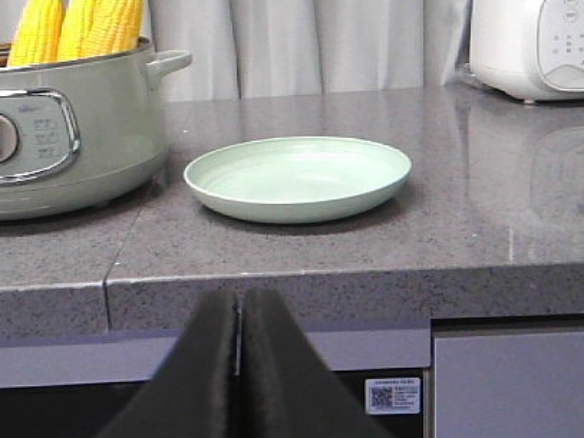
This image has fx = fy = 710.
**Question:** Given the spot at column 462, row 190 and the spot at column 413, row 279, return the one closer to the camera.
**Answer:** the spot at column 413, row 279

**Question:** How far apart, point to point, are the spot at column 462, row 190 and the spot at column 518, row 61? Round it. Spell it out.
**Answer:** thirty-four centimetres

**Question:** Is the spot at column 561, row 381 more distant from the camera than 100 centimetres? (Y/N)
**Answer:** N

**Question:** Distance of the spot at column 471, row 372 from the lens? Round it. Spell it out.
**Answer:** fifty-three centimetres

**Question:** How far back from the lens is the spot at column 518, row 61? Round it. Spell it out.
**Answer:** ninety centimetres

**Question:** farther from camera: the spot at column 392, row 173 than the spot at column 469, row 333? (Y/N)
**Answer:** Y

